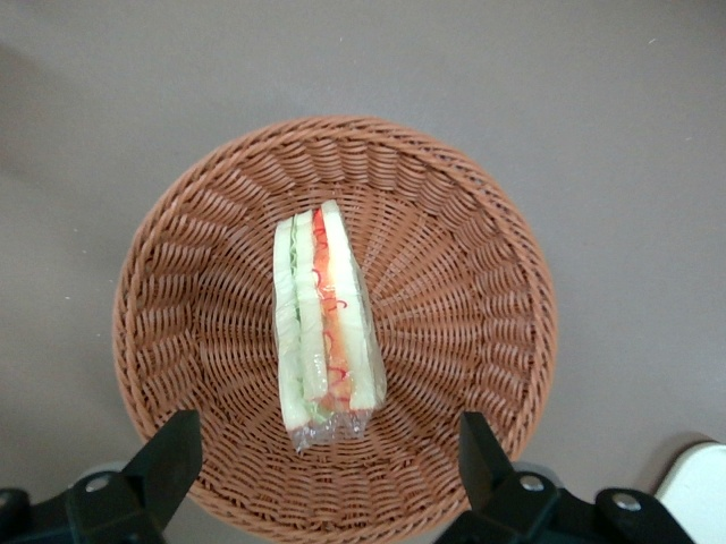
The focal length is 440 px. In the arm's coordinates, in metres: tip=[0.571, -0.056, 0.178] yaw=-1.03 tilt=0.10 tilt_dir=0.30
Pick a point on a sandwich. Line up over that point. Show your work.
Sandwich: pixel (322, 323)
Where the gripper would land: (338, 373)
Error right in the picture ≈ -0.009 m
Error up in the picture ≈ 0.023 m
Picture right, in the arm's axes = (cos(yaw), sin(yaw)) = (cos(-1.03), sin(-1.03)) = (0.515, -0.857)
Picture up, in the arm's axes = (-sin(yaw), cos(yaw)) = (0.857, 0.515)
Move = error right · picture right + error up · picture up = -0.009 · (0.515, -0.857) + 0.023 · (0.857, 0.515) = (0.015, 0.020) m
Target = tip + move = (0.571, -0.056) + (0.015, 0.020) = (0.586, -0.036) m
Distance to move = √(0.015² + 0.020²) = 0.025 m
Already lined up (within 0.02 m)? 0.025 ≥ 0.02, so no
